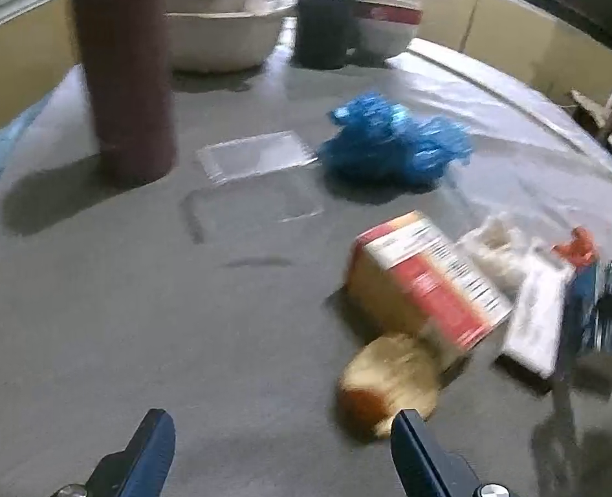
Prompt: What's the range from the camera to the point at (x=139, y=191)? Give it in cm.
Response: 27.4 cm.

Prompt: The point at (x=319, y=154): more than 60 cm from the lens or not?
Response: No.

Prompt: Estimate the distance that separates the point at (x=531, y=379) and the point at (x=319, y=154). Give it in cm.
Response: 22.3 cm.

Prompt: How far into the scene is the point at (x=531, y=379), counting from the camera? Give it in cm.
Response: 21.6 cm.

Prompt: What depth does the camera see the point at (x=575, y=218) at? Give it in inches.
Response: 13.9 in.

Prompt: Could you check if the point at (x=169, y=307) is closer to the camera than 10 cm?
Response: No.

